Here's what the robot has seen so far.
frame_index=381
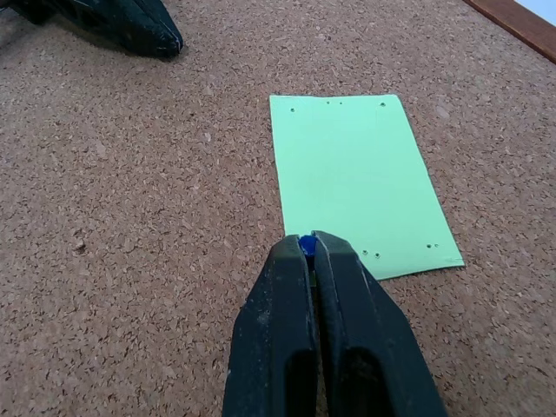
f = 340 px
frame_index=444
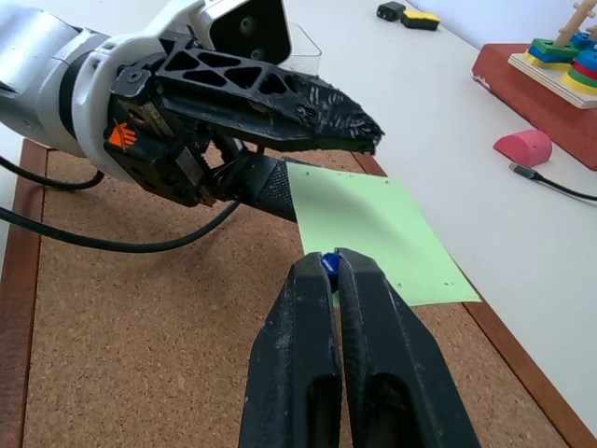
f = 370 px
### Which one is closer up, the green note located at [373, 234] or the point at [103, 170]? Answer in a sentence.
The green note located at [373, 234] is closer to the camera.

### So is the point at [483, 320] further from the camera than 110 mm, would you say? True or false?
true

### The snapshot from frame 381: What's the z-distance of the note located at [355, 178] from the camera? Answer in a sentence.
It's roughly 121 mm from the lens.

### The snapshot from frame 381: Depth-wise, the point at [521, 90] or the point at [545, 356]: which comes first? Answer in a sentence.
The nearer one is the point at [545, 356].

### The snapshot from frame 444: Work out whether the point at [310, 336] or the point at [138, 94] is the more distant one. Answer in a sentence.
The point at [138, 94] is further away.

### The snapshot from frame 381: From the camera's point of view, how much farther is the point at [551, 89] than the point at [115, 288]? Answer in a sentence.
Depth difference is 39 mm.

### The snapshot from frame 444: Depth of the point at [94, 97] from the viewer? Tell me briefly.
Approximately 146 mm.

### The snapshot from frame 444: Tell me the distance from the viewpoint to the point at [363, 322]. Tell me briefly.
Close to 66 mm.

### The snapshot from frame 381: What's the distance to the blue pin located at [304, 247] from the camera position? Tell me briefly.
About 93 mm from the camera.

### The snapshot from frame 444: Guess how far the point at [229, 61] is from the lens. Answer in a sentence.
It's 132 mm away.

